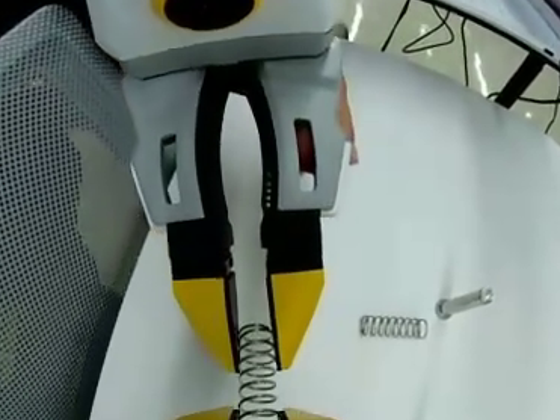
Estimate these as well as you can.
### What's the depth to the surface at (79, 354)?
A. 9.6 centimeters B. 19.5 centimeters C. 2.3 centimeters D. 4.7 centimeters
B.

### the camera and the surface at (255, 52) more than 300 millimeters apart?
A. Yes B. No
B.

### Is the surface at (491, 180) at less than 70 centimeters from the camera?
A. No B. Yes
B.

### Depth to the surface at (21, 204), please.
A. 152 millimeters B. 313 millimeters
A.

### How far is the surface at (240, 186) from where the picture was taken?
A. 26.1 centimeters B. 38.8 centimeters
A.

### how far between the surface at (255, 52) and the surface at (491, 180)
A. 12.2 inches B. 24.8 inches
A.

